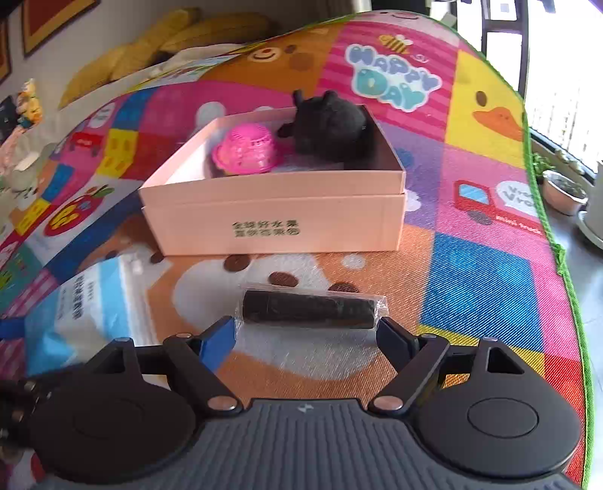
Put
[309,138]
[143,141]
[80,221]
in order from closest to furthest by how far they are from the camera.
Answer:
[309,138], [80,221], [143,141]

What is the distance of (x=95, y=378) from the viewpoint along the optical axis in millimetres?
54

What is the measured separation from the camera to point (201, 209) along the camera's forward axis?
0.19 m

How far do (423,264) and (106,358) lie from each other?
20.1 centimetres

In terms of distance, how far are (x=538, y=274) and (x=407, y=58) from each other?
34.6 cm

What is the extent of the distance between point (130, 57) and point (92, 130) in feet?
2.14

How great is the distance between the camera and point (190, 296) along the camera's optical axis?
0.628 feet

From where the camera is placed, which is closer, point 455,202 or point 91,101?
point 455,202

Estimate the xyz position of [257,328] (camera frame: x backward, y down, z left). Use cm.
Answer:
(-16.9, 4.6, 3.0)

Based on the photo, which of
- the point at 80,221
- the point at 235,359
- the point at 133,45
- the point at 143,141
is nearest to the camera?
the point at 235,359

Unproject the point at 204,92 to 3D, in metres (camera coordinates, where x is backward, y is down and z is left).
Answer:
(-0.355, -0.244, 0.152)

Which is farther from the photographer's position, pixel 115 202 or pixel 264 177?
pixel 115 202

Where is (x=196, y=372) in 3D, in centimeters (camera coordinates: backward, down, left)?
(-6.8, 3.2, 3.0)

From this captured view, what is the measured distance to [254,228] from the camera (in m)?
0.20

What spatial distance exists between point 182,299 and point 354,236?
13.3cm

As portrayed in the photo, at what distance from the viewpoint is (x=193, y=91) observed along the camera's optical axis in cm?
35.9

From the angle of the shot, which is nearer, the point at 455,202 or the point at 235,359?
the point at 235,359

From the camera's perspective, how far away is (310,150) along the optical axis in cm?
26.3

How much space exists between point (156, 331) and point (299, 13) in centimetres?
113.7

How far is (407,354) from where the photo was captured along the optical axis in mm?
100

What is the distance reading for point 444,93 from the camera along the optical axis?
332mm

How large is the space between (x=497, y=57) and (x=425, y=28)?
8.489 ft

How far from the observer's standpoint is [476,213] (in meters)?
0.24
